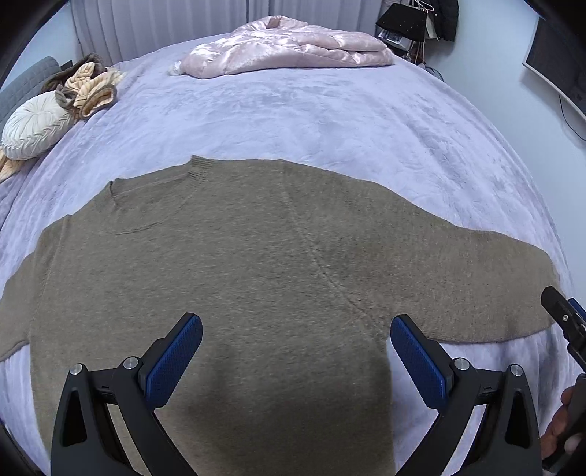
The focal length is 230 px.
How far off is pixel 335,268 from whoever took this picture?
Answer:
6.8 in.
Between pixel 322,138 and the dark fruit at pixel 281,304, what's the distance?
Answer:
I don't see the dark fruit anywhere in the frame.
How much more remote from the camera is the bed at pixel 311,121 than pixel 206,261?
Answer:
3.9 in.
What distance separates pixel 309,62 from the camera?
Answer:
15.5 in.
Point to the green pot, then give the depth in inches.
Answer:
I can't spot any green pot.
